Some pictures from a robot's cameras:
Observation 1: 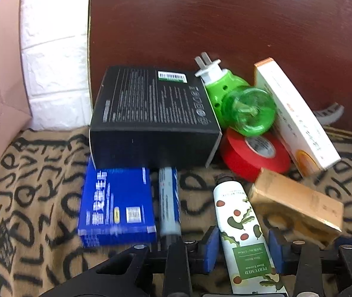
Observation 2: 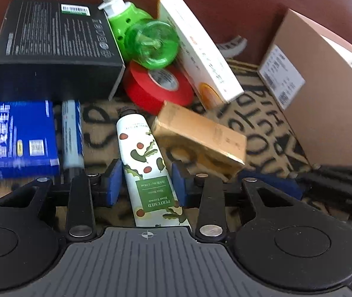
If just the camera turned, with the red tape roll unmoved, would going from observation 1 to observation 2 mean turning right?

Yes.

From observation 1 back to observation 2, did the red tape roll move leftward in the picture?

Yes.

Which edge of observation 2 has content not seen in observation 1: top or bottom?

Bottom.

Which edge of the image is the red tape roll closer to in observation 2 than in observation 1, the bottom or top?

Top.

